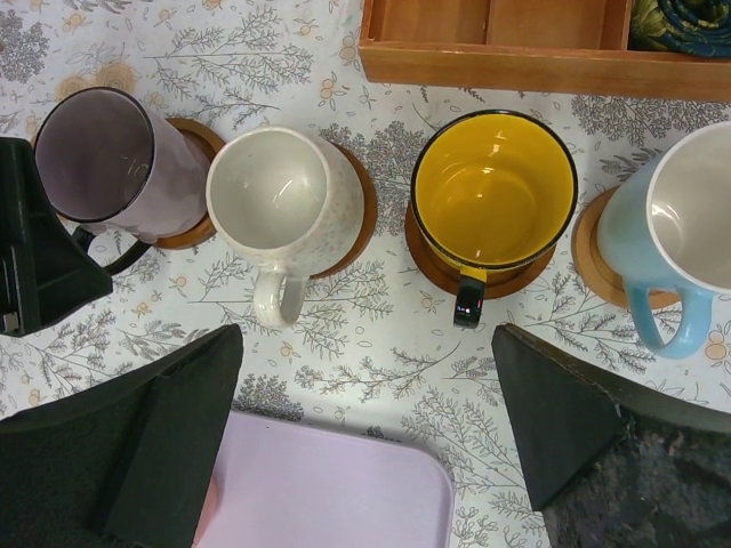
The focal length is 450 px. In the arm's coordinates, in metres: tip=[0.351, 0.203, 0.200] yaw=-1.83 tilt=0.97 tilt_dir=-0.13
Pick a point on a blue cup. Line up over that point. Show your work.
Blue cup: at (685, 228)
Spot straight below the gripper: (414, 324)
Offset right in the picture ≈ 0.184 m
Offset up in the picture ≈ 0.064 m
Picture right, in the arm's axes = (cos(yaw), sin(yaw)) = (cos(-1.83), sin(-1.83)) = (-0.256, -0.967)
Picture up, in the arm's axes = (-sin(yaw), cos(yaw)) = (0.967, -0.256)
Move = offset right × picture right + offset up × picture up = 0.184 × (-0.256, -0.967) + 0.064 × (0.967, -0.256) = (0.015, -0.194) m
Goal = tip + move = (0.351, 0.203) + (0.015, -0.194) = (0.366, 0.009) m
Length of the move = √(0.015² + (-0.194)²) = 0.195 m
Lined up to begin with (within 0.02 m)? 0.195 ≥ 0.02, so no
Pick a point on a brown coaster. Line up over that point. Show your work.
Brown coaster: at (189, 235)
Spot straight below the gripper: (414, 324)
Offset right in the picture ≈ -0.179 m
Offset up in the picture ≈ 0.070 m
Picture right, in the arm's axes = (cos(yaw), sin(yaw)) = (cos(-1.83), sin(-1.83)) = (-0.256, -0.967)
Picture up, in the arm's axes = (-sin(yaw), cos(yaw)) = (0.967, -0.256)
Move = offset right × picture right + offset up × picture up = -0.179 × (-0.256, -0.967) + 0.070 × (0.967, -0.256) = (0.114, 0.155) m
Goal = tip + move = (0.351, 0.203) + (0.114, 0.155) = (0.465, 0.358) m
Length of the move = √(0.114² + 0.155²) = 0.192 m
Lined up to begin with (within 0.02 m)? 0.192 ≥ 0.02, so no
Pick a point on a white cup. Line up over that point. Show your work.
White cup: at (280, 188)
Spot straight below the gripper: (414, 324)
Offset right in the picture ≈ -0.098 m
Offset up in the picture ≈ 0.101 m
Picture right, in the arm's axes = (cos(yaw), sin(yaw)) = (cos(-1.83), sin(-1.83)) = (-0.256, -0.967)
Picture up, in the arm's axes = (-sin(yaw), cos(yaw)) = (0.967, -0.256)
Move = offset right × picture right + offset up × picture up = -0.098 × (-0.256, -0.967) + 0.101 × (0.967, -0.256) = (0.123, 0.069) m
Goal = tip + move = (0.351, 0.203) + (0.123, 0.069) = (0.474, 0.272) m
Length of the move = √(0.123² + 0.069²) = 0.141 m
Lined up to begin with (within 0.02 m)? 0.141 ≥ 0.02, so no
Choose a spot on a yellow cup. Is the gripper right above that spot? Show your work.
Yellow cup: at (492, 188)
Spot straight below the gripper: (414, 324)
Offset right in the picture ≈ 0.058 m
Offset up in the picture ≈ 0.098 m
Picture right, in the arm's axes = (cos(yaw), sin(yaw)) = (cos(-1.83), sin(-1.83)) = (-0.256, -0.967)
Picture up, in the arm's axes = (-sin(yaw), cos(yaw)) = (0.967, -0.256)
Move = offset right × picture right + offset up × picture up = 0.058 × (-0.256, -0.967) + 0.098 × (0.967, -0.256) = (0.080, -0.081) m
Goal = tip + move = (0.351, 0.203) + (0.080, -0.081) = (0.431, 0.122) m
Length of the move = √(0.080² + (-0.081)²) = 0.114 m
Lined up (within 0.02 m)? 0.114 ≥ 0.02, so no
